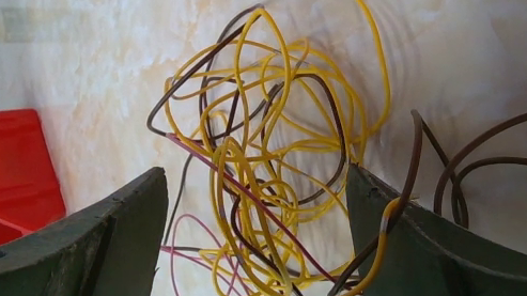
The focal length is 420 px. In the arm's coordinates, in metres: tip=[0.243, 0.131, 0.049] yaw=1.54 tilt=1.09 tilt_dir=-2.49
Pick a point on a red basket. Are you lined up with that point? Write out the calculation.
Red basket: pixel (8, 189)
Going straight down, the gripper lands at: (328, 161)
Offset right in the picture ~ -0.405 m
Offset up in the picture ~ -0.095 m
Picture right, in the arm's axes = (cos(yaw), sin(yaw)) = (cos(1.54), sin(1.54)) = (0.031, 1.000)
Picture up, in the arm's axes = (-sin(yaw), cos(yaw)) = (-1.000, 0.031)
Move = offset right * picture right + offset up * picture up = -0.405 * (0.031, 1.000) + (-0.095) * (-1.000, 0.031) = (0.082, -0.408) m
Target = tip + move = (0.243, 0.131) + (0.082, -0.408) = (0.325, -0.277) m
Length of the move = sqrt(0.082**2 + (-0.408)**2) = 0.416 m
Lined up (within 0.02 m)? 0.416 >= 0.02, so no
